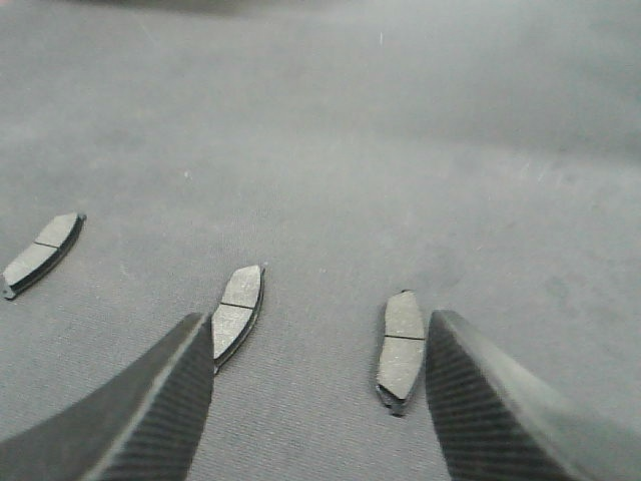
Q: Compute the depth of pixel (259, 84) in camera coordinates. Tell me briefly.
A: The camera is 750 millimeters from pixel (259, 84).
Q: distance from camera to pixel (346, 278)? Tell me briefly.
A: About 481 millimeters from the camera.
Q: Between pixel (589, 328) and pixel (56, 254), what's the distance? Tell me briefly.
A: roughly 510 millimeters
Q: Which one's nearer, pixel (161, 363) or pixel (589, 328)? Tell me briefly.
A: Pixel (161, 363), by the look of it.
